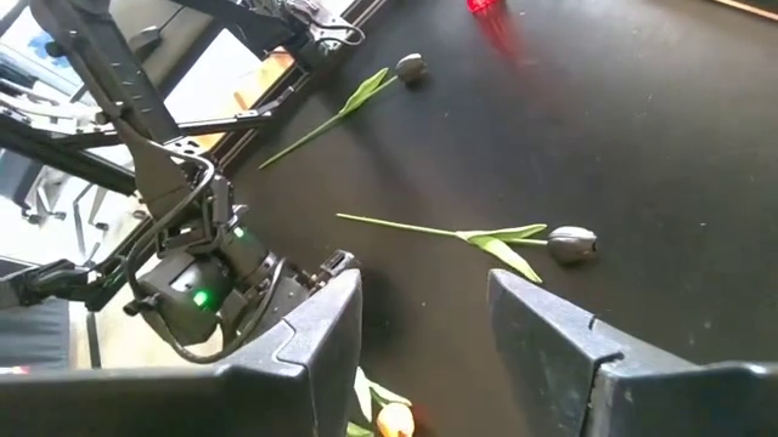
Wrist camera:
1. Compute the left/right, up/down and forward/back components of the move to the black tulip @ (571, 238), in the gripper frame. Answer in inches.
right: 6.3 in; down: 3.8 in; forward: 10.1 in
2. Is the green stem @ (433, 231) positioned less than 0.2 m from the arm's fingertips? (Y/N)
N
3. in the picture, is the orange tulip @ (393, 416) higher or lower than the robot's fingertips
lower
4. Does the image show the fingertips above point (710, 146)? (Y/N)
N
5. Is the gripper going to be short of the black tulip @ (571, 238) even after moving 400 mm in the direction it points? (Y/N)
N
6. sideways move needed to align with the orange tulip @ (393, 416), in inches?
left: 0.6 in
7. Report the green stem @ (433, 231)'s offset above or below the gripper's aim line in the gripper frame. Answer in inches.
down: 5.2 in
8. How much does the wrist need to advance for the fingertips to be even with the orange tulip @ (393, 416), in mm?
211 mm
